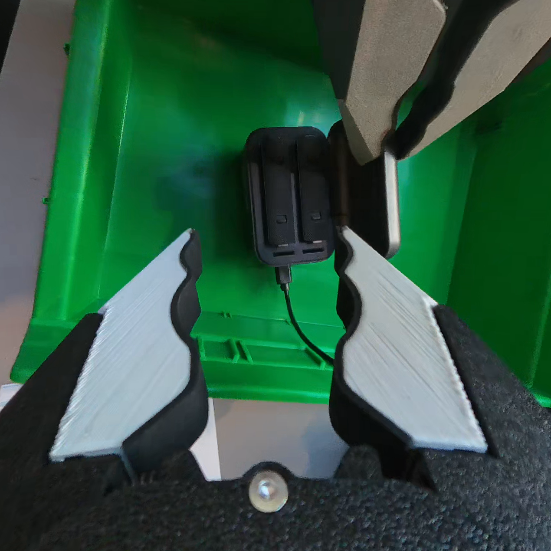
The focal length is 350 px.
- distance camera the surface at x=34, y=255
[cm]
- 21.3 centimeters
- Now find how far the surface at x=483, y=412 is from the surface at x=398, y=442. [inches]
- 0.7 inches
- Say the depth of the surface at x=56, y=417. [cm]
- 6.6 centimeters
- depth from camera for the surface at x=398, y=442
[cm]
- 6.4 centimeters
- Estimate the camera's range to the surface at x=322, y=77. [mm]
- 244 millimeters
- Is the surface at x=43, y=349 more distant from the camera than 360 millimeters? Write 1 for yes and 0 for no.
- 0
